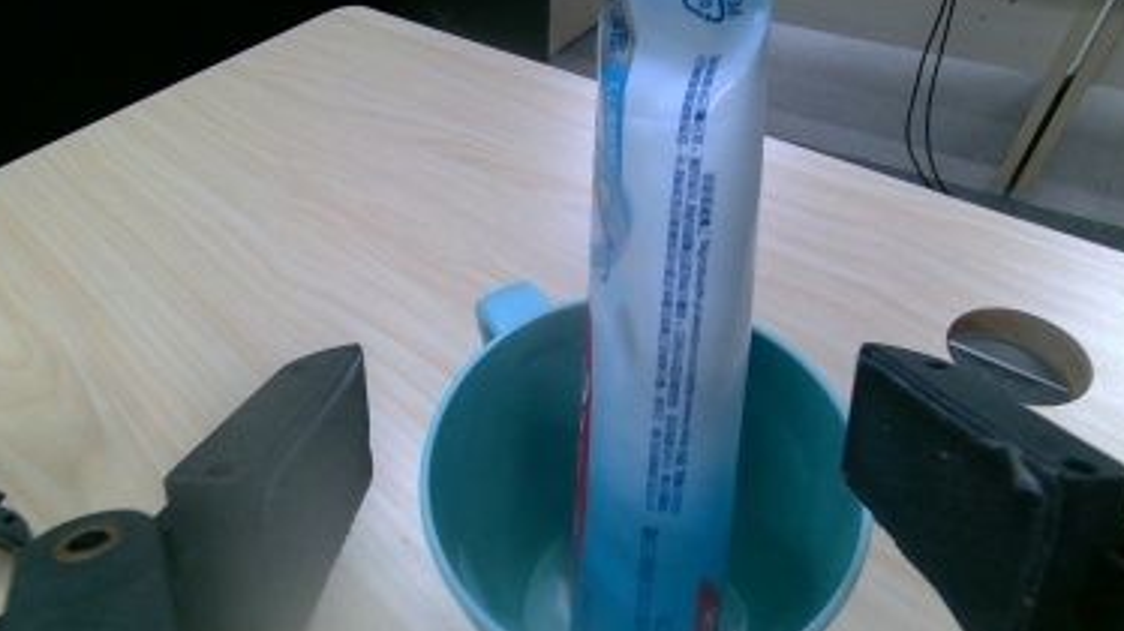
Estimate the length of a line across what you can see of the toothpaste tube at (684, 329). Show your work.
True span ~ 3.0 cm
Opposite edges: (590, 325), (750, 332)
Span in the image = sqrt((750 - 590)**2 + (332 - 325)**2) = 160 px
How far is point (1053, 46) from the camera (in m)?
1.11
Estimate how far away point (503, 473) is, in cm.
17.3
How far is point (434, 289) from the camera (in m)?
0.31
